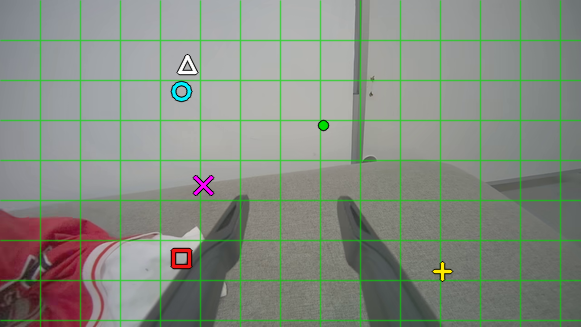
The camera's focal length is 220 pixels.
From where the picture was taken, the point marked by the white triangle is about 0.462m away.
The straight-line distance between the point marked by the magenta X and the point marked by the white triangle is 0.255m.
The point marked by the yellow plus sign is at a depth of 0.204m.
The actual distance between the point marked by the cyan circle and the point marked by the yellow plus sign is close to 0.531m.
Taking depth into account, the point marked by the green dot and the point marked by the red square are 0.433m apart.
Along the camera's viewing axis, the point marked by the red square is 0.201m out.
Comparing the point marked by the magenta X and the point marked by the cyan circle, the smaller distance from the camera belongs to the point marked by the magenta X.
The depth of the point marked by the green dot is 0.554m.
